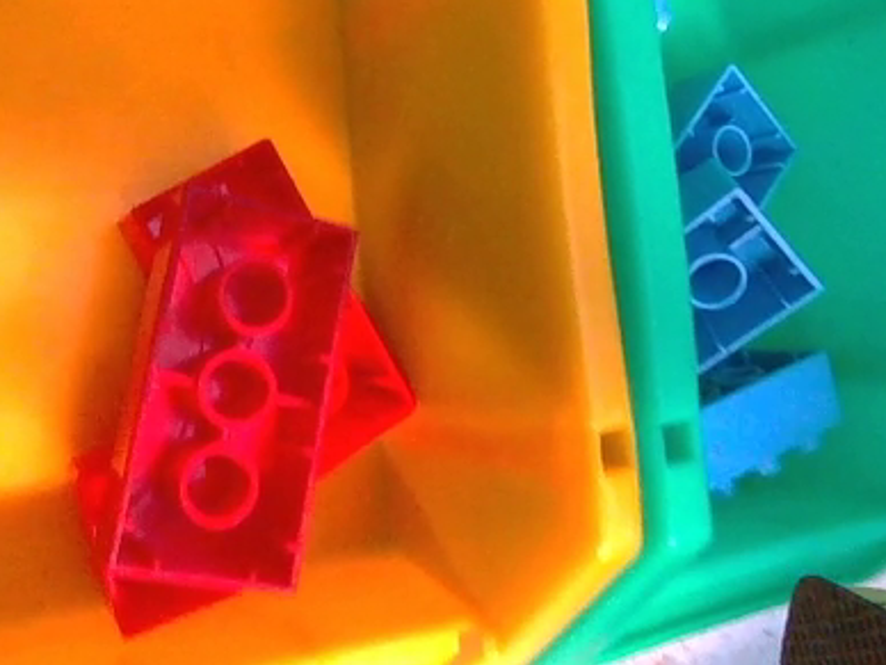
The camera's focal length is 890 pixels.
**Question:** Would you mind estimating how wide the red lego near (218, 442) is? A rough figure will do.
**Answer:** 32mm

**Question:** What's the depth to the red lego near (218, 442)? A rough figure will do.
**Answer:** 144mm

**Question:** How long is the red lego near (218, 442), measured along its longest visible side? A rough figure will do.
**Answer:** 63mm

